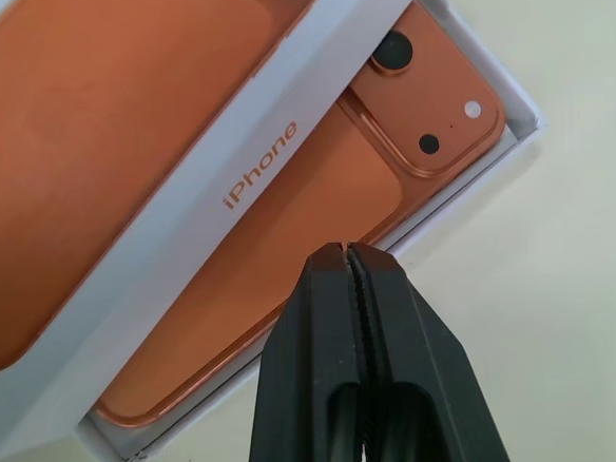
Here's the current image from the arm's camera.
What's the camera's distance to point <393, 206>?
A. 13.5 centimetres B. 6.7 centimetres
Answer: A. 13.5 centimetres
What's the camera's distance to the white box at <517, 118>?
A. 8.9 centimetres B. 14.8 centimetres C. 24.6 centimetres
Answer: B. 14.8 centimetres
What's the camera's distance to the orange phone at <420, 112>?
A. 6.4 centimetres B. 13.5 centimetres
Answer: B. 13.5 centimetres
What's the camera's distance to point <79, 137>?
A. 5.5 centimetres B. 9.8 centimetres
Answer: B. 9.8 centimetres
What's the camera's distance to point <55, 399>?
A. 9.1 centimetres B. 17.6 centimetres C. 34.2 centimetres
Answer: A. 9.1 centimetres
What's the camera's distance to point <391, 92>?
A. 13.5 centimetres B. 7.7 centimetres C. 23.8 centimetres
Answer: A. 13.5 centimetres
